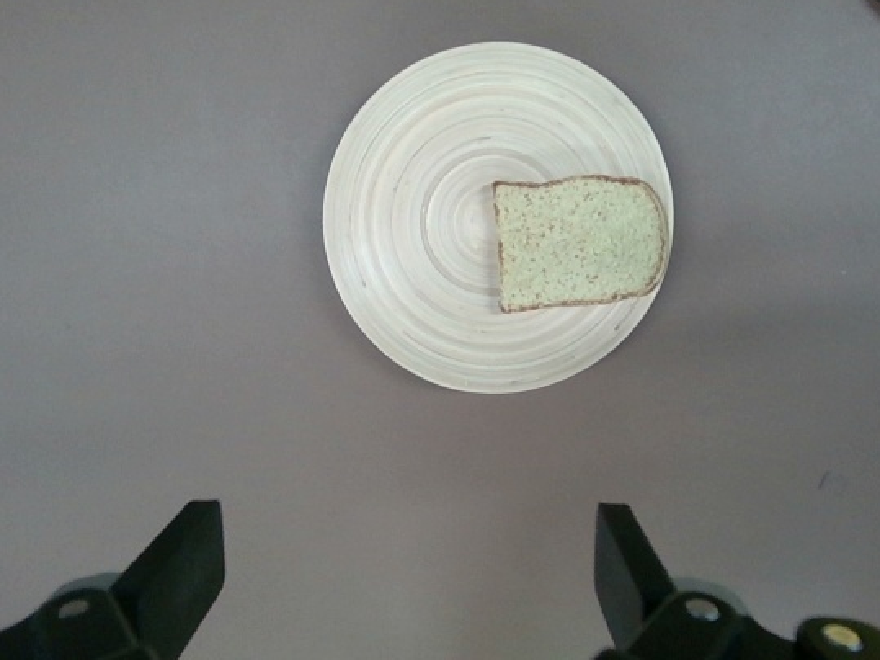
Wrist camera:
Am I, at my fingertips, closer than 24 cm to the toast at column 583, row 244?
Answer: no
